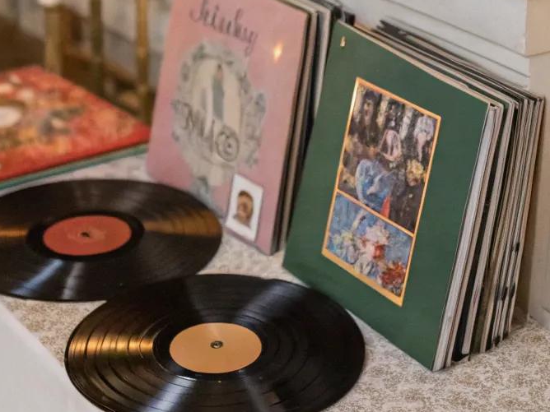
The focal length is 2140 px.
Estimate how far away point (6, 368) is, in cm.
217.7
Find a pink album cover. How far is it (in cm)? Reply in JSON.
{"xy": [228, 100], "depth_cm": 234.1}
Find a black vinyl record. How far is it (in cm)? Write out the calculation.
Position in the image: (216, 353)
Endpoints: (65, 358), (363, 350)
Size in pixels = sqrt((363 - 65)**2 + (358 - 350)**2) = 298 px
Physical size ~ 29.1 cm
Depth = focal length * physical size / size in pixels = 2140 * 29.1 / 298 = 209.0 cm
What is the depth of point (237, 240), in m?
2.314
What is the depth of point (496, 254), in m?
2.076
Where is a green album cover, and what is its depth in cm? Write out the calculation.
Position in the image: (386, 189)
Endpoints: (386, 48), (386, 338)
Size in pixels = 338 - 48 = 290 px
Physical size ~ 28.9 cm
Depth = focal length * physical size / size in pixels = 2140 * 28.9 / 290 = 213.3 cm
